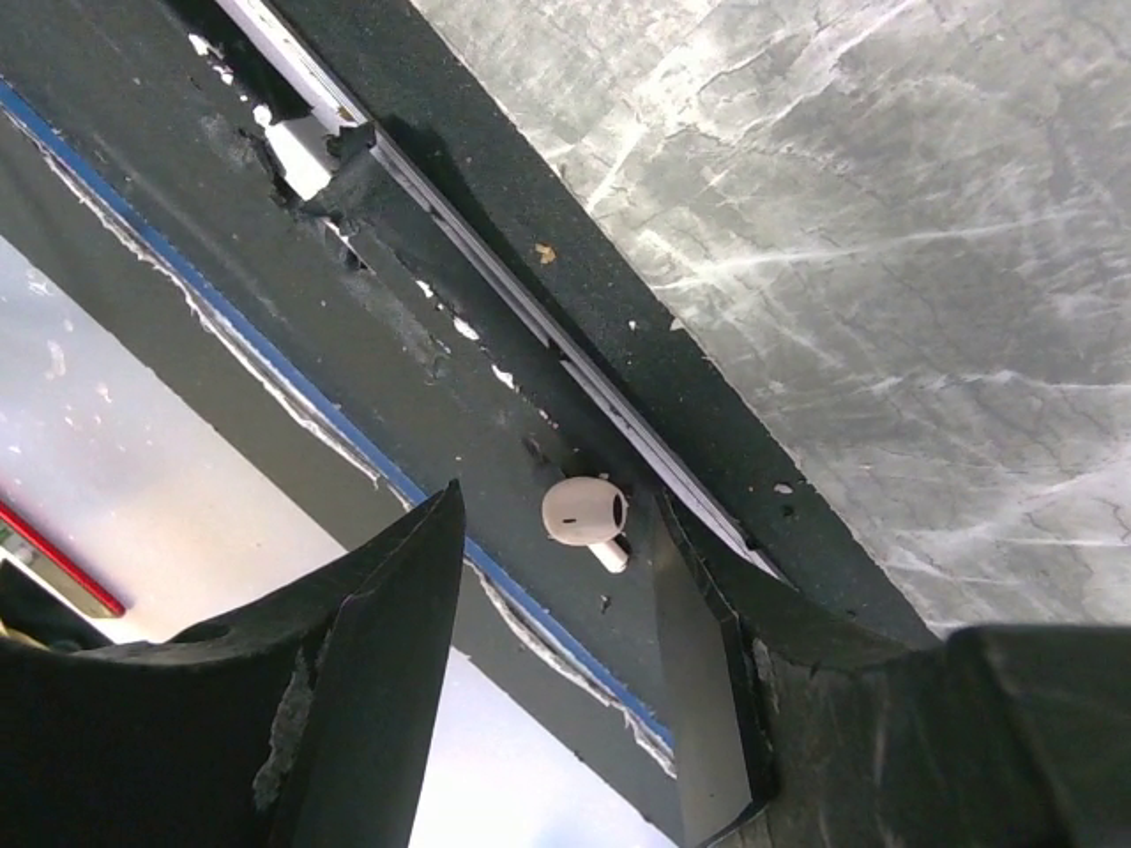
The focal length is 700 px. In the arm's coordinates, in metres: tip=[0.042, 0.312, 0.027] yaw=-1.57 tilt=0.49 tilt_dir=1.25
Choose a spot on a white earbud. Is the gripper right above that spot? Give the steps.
White earbud: at (584, 507)
Where the gripper would land: (566, 489)
Offset right in the picture ~ 0.005 m
Offset up in the picture ~ -0.002 m
Picture right, in the arm's axes = (cos(yaw), sin(yaw)) = (cos(-1.57), sin(-1.57)) = (0.001, -1.000)
Picture up, in the arm's axes = (-sin(yaw), cos(yaw)) = (1.000, 0.001)
Move = offset right * picture right + offset up * picture up = 0.005 * (0.001, -1.000) + (-0.002) * (1.000, 0.001) = (-0.002, -0.005) m
Goal = tip + move = (0.042, 0.312) + (-0.002, -0.005) = (0.040, 0.307) m
Length of the move = sqrt((-0.002)**2 + (-0.005)**2) = 0.005 m
Lined up (within 0.02 m)? 0.005 < 0.02, so yes
